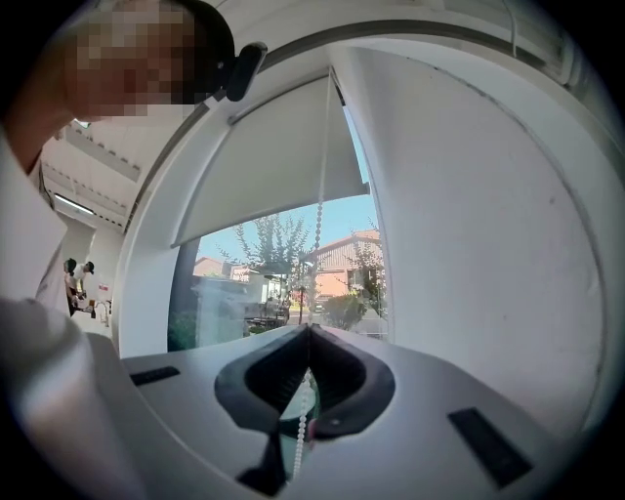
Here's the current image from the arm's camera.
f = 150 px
The point at (194, 202) or the point at (303, 168): which one is farther away from the camera? Answer: point at (194, 202)
Need depth of the point at (191, 195) from the camera. Give it in meters. Answer: 0.560
Which is at less depth: the point at (277, 339) or the point at (194, 179)? Answer: point at (277, 339)
depth from camera for the point at (335, 357)
Give it in meters. Answer: 0.075
camera to the point at (352, 360) distance pls
Give it in meters. Answer: 0.066
Say how far the point at (194, 179) is from the point at (191, 195). Give it in meters. Answer: 0.109
